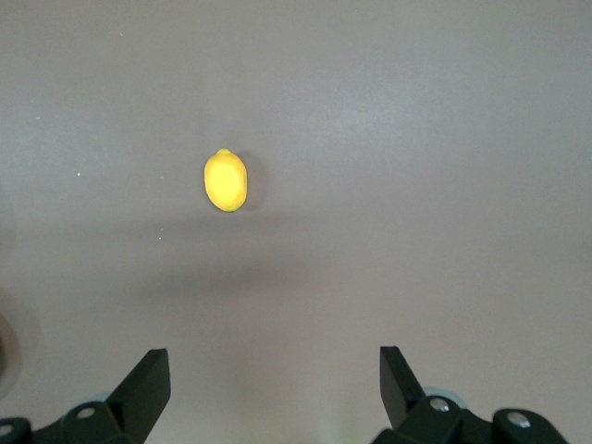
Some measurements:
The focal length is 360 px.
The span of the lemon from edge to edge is 6 cm.
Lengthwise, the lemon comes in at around 9 cm.
